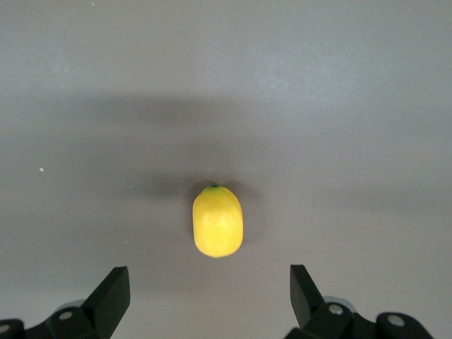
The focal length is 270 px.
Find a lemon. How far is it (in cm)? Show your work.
Pixel: (217, 210)
Endpoints: (215, 185), (220, 257)
Span in the image = √((220 − 215)² + (257 − 185)²) = 72 px
True span ≈ 8.4 cm
Depth = focal length × true span / span in the image = 270 × 8.4 / 72 = 31.5 cm
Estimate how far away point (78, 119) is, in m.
0.332
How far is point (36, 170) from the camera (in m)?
0.352
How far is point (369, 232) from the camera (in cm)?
35.6
